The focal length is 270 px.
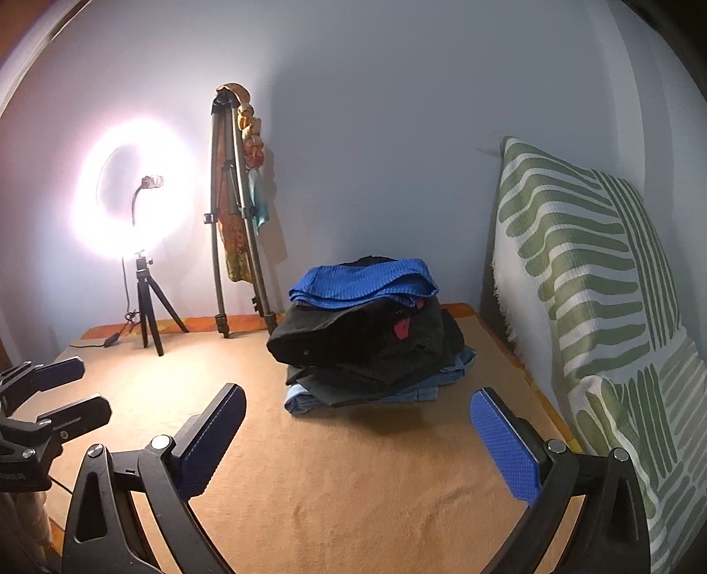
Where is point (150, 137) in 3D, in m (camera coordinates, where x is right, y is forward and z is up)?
(-0.469, 0.397, 0.378)

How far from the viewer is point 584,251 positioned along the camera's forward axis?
40.2cm

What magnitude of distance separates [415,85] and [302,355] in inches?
22.82

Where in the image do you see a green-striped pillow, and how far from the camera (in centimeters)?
(588, 287), 36.1 centimeters

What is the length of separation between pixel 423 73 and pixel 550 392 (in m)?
0.692

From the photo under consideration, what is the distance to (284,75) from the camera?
400mm

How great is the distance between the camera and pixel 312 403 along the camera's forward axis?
15.19 inches

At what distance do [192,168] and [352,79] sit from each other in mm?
386

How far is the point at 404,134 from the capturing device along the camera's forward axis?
0.495 m

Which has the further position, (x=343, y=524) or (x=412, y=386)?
(x=412, y=386)

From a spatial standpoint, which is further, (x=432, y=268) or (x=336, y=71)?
(x=432, y=268)

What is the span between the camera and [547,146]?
510mm

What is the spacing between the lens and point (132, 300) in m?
0.590

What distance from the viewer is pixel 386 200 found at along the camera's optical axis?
0.564 meters

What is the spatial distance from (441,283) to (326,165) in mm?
397

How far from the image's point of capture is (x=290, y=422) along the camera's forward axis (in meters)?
0.361

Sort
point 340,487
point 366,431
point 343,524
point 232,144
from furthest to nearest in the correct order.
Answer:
point 232,144, point 366,431, point 340,487, point 343,524

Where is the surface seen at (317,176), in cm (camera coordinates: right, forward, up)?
(-8.3, 52.4, 26.7)
